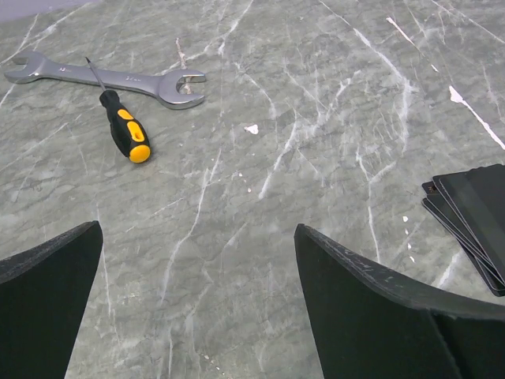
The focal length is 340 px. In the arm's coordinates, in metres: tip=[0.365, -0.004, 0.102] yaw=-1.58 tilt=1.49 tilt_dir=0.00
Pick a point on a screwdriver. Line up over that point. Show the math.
Screwdriver: pixel (129, 134)
Going straight down, the gripper lands at: (216, 295)
Gap right in the image ≈ -0.068 m
Gap up in the image ≈ 0.121 m
Image right, in the arm's axes = (cos(yaw), sin(yaw)) = (cos(-1.58), sin(-1.58)) = (-0.009, -1.000)
Image up, in the arm's axes = (-sin(yaw), cos(yaw)) = (1.000, -0.009)
Move = gap right * image right + gap up * image up = -0.068 * (-0.009, -1.000) + 0.121 * (1.000, -0.009) = (0.122, 0.067) m
New position = tip + move = (0.365, -0.004) + (0.122, 0.067) = (0.487, 0.063) m
Length of the move = sqrt(0.122^2 + 0.067^2) = 0.139 m
Lined up before the move (within 0.02 m)? 0.139 >= 0.02, so no
